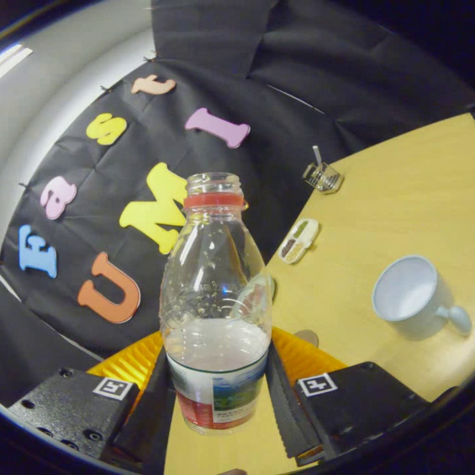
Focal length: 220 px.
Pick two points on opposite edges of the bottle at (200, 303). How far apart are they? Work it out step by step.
True size ~ 5.3 cm
Edge pixels: (160, 303), (270, 303)
Apparent size = 270 - 160 = 110 px
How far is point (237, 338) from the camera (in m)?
0.09
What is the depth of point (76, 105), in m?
0.90
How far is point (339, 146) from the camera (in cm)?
81.8
